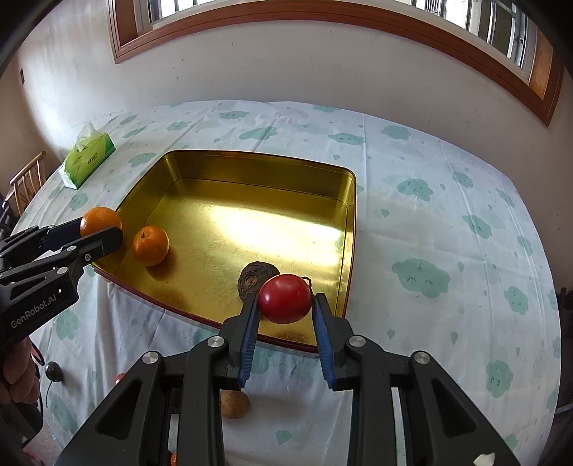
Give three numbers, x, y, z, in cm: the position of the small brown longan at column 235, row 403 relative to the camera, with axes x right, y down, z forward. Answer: (-3.4, 11.1, 12.1)
